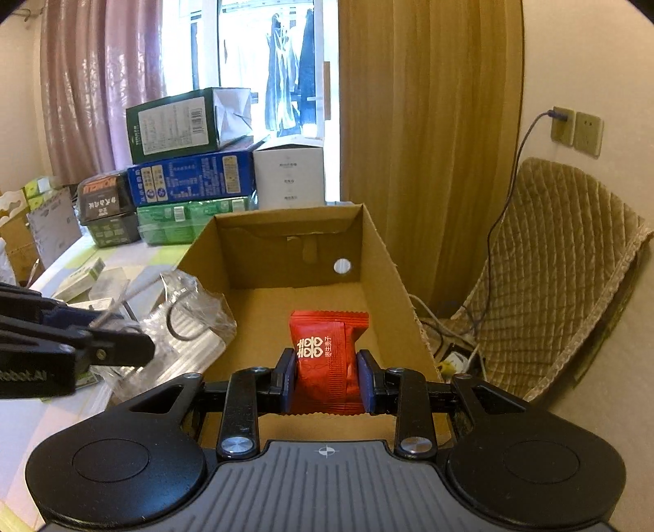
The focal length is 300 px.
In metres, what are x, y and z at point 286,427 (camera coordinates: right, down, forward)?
(-0.039, 0.140, 0.277)

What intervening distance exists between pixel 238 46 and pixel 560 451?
2242 mm

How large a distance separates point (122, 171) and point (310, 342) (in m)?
0.686

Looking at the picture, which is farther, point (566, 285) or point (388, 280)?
point (566, 285)

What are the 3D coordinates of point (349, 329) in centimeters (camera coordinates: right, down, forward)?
(1.1, 2.1, 14.0)

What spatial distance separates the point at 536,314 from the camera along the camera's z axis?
559 millimetres

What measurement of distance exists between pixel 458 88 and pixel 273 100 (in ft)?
4.965

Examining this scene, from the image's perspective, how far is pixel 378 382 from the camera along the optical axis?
0.340ft

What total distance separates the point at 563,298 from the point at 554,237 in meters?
0.132

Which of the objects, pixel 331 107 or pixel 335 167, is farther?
pixel 331 107

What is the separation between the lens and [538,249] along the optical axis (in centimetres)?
56.8

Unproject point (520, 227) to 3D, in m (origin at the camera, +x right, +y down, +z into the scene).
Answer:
(0.474, -0.136, 0.632)

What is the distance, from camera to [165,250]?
0.589m

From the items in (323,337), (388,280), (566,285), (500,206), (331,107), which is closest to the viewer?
(323,337)

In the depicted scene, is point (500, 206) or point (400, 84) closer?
point (400, 84)

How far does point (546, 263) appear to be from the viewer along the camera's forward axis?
1.761ft

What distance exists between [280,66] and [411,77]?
1.551m

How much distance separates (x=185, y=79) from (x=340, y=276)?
1586 millimetres

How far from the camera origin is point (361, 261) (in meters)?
0.458

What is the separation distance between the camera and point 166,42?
1.039m

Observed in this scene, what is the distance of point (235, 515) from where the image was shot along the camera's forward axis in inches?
1.47

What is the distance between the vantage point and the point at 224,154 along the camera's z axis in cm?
50.5

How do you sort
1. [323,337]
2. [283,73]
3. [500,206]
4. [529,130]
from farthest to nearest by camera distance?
1. [283,73]
2. [500,206]
3. [529,130]
4. [323,337]
